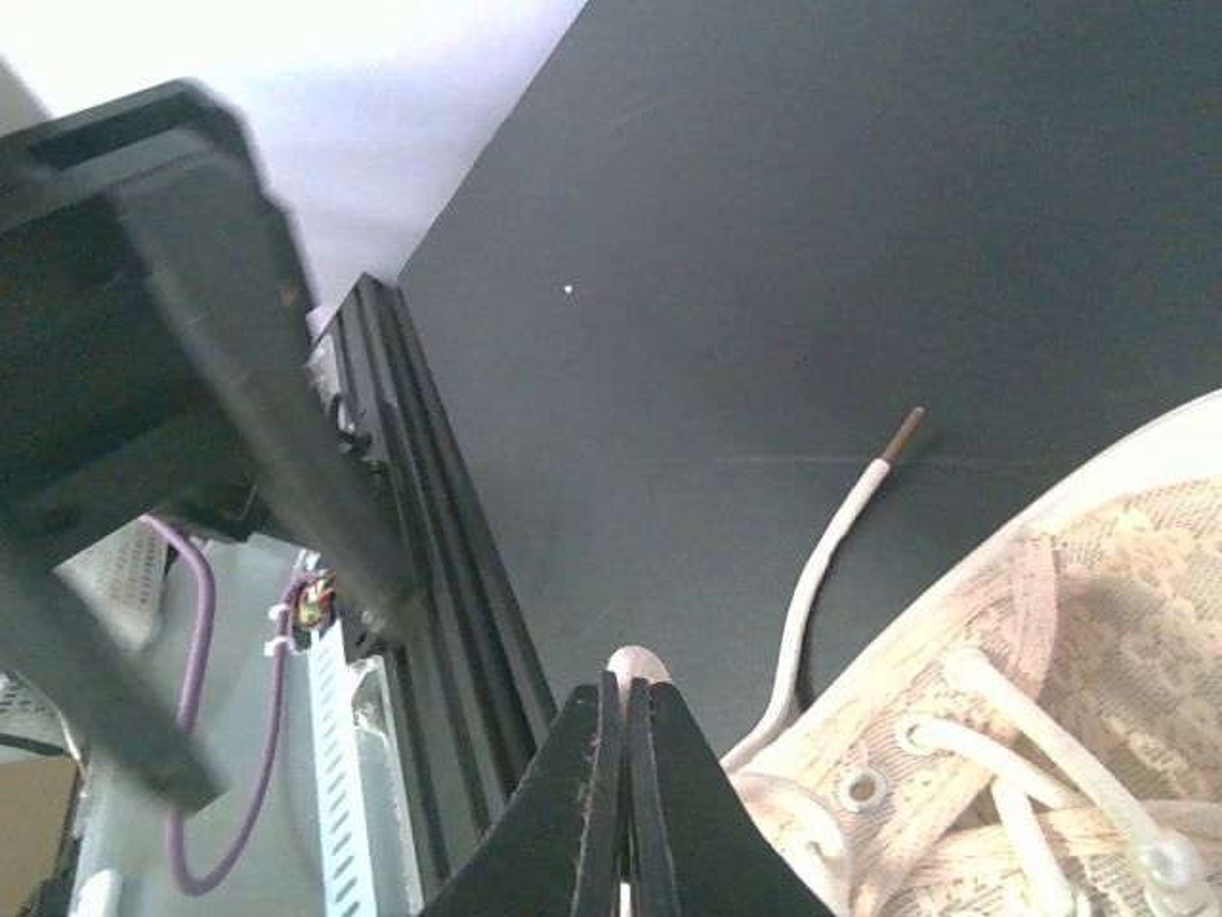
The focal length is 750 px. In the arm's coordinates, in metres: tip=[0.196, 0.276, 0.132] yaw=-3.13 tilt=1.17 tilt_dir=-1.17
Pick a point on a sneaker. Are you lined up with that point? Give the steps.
Sneaker: pixel (1012, 755)
Spot straight below the gripper: (882, 788)
Error right in the picture ≈ 0.023 m
Error up in the picture ≈ 0.003 m
Picture right, in the arm's axes = (cos(yaw), sin(yaw)) = (cos(-3.13), sin(-3.13)) = (-1.000, -0.012)
Picture up, in the arm's axes = (-sin(yaw), cos(yaw)) = (0.012, -1.000)
Move = error right · picture right + error up · picture up = 0.023 · (-1.000, -0.012) + 0.003 · (0.012, -1.000) = (-0.023, -0.003) m
Target = tip + move = (0.196, 0.276) + (-0.023, -0.003) = (0.173, 0.273) m
Distance to move = √((-0.023)² + (-0.003)²) = 0.023 m
Lined up (within 0.02 m)? 0.023 ≥ 0.02, so no
